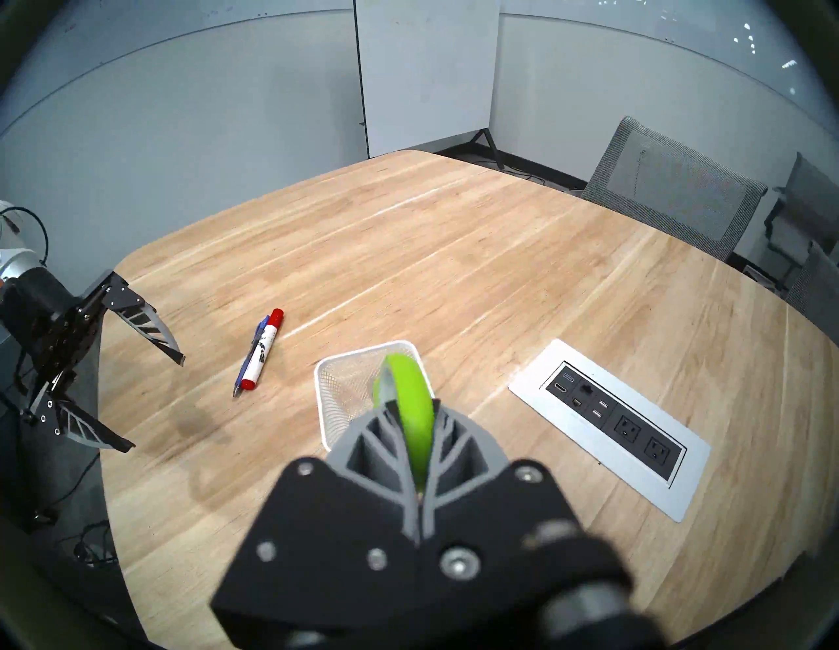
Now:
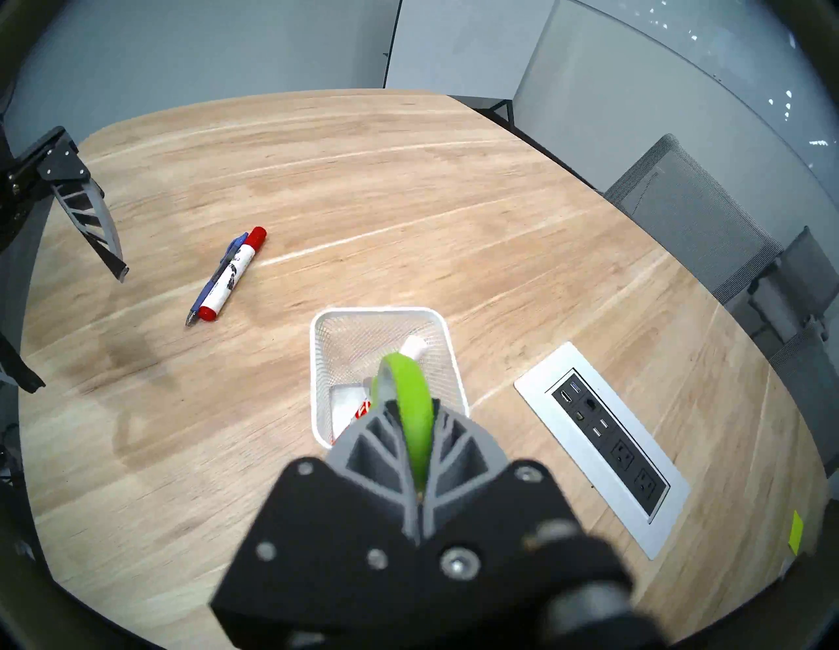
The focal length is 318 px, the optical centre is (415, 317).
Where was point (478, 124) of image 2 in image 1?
[448, 168]
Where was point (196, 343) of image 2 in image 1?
[244, 408]
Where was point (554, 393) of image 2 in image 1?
[547, 387]
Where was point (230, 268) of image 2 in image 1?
[259, 346]
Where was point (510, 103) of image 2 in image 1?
[487, 130]
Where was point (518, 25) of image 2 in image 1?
[472, 57]
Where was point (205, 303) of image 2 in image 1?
[245, 377]
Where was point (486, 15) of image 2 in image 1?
[440, 58]
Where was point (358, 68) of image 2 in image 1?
[339, 143]
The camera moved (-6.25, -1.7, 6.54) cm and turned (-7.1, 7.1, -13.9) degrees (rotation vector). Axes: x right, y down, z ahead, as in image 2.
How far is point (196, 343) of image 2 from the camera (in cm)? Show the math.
In image 1: (244, 408)
Lens distortion: too large to triangulate
Estimated depth ≈ 29.1 cm
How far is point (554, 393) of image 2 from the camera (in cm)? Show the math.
In image 1: (547, 387)
Lens distortion: small
Corrected for the turn = (547, 387) rotated by (7.1, -7.1, 13.9) degrees = (486, 368)
Shift in x = 486 − 554 = -68 px
Pixels from centre = 486 − 415 = 71 px
Depth = (focal length × move right − pixels from centre × move ahead) / shift = (318 × (-6.25) − 71 × 6.54) / (-68) = (-1987.5 − 464.34) / (-68) = -2451.84 / (-68) = 36.1 cm
